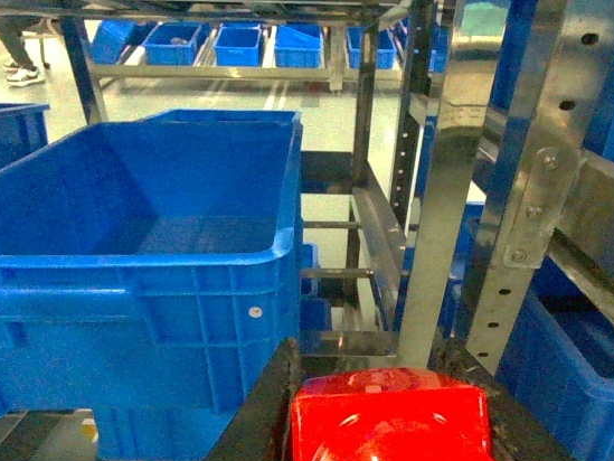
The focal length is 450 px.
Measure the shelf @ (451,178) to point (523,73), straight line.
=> 108 mm
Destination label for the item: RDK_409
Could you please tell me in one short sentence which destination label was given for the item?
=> The destination label given for the item is RDK_409.
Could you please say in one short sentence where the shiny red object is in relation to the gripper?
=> The shiny red object is between the gripper's dark fingers.
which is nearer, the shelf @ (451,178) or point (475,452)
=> point (475,452)
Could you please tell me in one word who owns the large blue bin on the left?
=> Unknown
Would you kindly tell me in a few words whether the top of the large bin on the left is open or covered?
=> Open at the top
